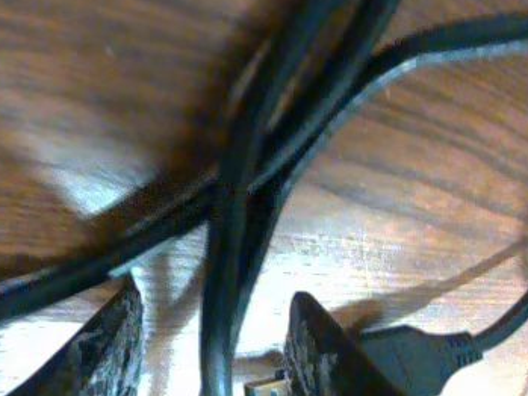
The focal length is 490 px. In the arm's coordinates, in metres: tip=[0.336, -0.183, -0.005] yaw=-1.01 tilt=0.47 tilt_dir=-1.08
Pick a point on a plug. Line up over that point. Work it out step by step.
Plug: pixel (415, 357)
Where the gripper would land: (215, 309)
Offset right in the image ≈ 0.067 m
Offset up in the image ≈ -0.050 m
Image right, in the arm's axes = (cos(yaw), sin(yaw)) = (cos(-1.01), sin(-1.01)) = (0.532, -0.847)
Image up, in the arm's axes = (-sin(yaw), cos(yaw)) = (0.847, 0.532)
Move = offset right × image right + offset up × image up = 0.067 × (0.532, -0.847) + (-0.050) × (0.847, 0.532) = (-0.007, -0.083) m
Target = tip + move = (0.336, -0.183) + (-0.007, -0.083) = (0.329, -0.266) m
Distance to move = √((-0.007)² + (-0.083)²) = 0.083 m
Lined up before the move (within 0.02 m)? 0.083 ≥ 0.02, so no
